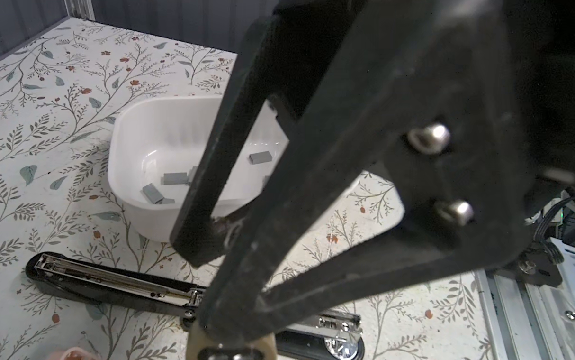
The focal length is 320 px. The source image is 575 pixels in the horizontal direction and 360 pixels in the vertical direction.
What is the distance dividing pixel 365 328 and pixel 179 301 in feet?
0.544

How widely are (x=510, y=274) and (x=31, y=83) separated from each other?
66.0 centimetres

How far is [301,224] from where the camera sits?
0.069 m

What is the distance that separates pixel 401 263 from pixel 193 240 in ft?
0.210

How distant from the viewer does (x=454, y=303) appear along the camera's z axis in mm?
331

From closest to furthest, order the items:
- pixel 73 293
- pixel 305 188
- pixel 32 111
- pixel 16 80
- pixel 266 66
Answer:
pixel 305 188 → pixel 266 66 → pixel 73 293 → pixel 32 111 → pixel 16 80

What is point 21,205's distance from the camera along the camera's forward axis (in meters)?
0.293

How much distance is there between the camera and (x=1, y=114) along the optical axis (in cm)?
37.8

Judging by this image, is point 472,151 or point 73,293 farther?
point 73,293

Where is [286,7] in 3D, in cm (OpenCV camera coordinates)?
(-0.2, -4.7, 10.0)

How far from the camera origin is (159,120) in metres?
0.369

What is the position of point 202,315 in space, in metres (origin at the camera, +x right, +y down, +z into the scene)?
(-0.021, 0.032, 0.075)

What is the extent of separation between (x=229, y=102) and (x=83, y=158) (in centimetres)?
34.1

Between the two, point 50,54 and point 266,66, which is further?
point 50,54

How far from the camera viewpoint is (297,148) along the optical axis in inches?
2.69

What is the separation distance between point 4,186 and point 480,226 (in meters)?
0.420

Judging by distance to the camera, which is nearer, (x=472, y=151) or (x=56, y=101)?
(x=472, y=151)

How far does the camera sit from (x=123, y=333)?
236mm

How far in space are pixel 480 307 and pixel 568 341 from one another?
2.86 inches

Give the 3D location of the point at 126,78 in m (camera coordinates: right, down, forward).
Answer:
(-0.261, -0.153, 0.492)

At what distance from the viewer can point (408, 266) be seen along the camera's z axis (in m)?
0.083

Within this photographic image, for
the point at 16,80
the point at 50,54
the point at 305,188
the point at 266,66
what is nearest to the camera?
the point at 305,188

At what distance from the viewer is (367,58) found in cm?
6.2
